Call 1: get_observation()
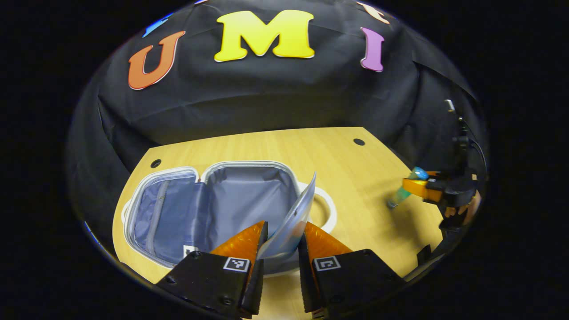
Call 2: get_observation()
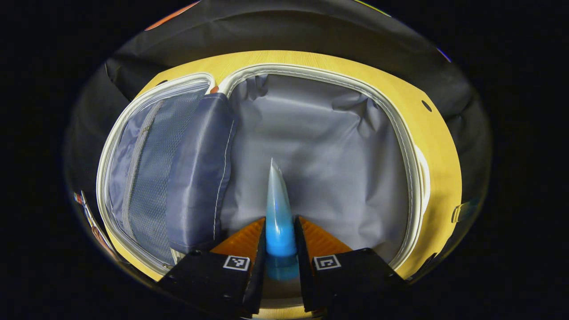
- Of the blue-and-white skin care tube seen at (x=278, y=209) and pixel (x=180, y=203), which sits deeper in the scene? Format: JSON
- {"value": "blue-and-white skin care tube seen at (x=278, y=209)"}
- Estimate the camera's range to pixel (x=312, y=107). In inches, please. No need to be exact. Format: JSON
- {"value_in": 8}
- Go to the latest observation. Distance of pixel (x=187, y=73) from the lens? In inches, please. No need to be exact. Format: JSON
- {"value_in": 11}
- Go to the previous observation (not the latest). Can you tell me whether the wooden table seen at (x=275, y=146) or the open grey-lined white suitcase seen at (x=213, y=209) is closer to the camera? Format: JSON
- {"value": "open grey-lined white suitcase"}
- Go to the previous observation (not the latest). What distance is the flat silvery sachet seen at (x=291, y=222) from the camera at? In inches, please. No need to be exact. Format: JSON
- {"value_in": 4}
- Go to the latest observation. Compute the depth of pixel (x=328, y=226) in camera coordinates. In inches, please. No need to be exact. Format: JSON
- {"value_in": 6}
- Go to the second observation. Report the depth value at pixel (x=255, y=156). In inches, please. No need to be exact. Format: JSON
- {"value_in": 7}
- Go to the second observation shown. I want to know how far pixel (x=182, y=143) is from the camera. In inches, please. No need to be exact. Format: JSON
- {"value_in": 4}
